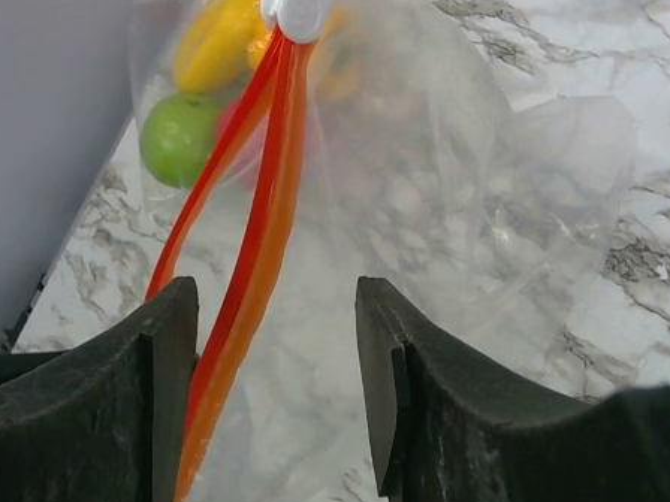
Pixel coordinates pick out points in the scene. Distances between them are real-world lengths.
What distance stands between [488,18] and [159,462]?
0.41m

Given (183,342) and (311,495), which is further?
(311,495)

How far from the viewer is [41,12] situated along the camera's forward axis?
0.48 m

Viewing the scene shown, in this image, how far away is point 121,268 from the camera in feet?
1.82

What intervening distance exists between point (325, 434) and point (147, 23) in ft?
1.31

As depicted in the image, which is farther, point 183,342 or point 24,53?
point 24,53

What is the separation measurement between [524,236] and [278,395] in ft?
0.73

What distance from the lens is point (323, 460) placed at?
448mm

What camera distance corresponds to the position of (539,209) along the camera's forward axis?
1.311 feet

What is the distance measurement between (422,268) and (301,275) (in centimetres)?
9.9

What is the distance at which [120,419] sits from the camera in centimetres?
8.3

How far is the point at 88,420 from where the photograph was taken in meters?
0.07

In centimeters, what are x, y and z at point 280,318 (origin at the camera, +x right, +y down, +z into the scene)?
(-4.4, 5.4, 47.6)

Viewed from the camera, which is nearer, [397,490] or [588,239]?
[397,490]

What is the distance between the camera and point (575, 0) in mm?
402

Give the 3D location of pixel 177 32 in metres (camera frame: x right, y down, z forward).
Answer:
(-0.150, -0.208, 0.540)

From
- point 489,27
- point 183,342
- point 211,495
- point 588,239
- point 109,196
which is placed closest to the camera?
point 183,342

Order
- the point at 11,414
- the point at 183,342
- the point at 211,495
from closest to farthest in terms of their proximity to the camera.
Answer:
1. the point at 11,414
2. the point at 183,342
3. the point at 211,495

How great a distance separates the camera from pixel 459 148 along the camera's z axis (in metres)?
0.43

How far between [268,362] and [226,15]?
0.911 ft

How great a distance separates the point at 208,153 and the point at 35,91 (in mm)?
202

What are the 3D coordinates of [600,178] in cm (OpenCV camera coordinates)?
(17.1, -4.7, 38.6)

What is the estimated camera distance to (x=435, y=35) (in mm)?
442
